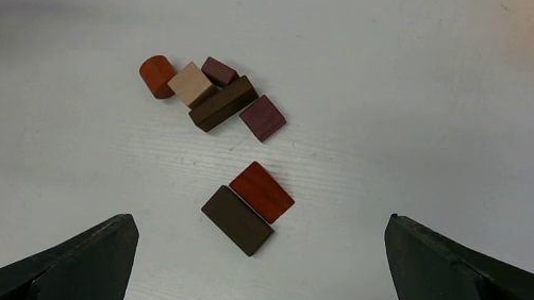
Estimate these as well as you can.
x, y, z in cm of the red cylinder relative to the camera (x right, y down, z forward)?
-8.9, -7.8, 37.1
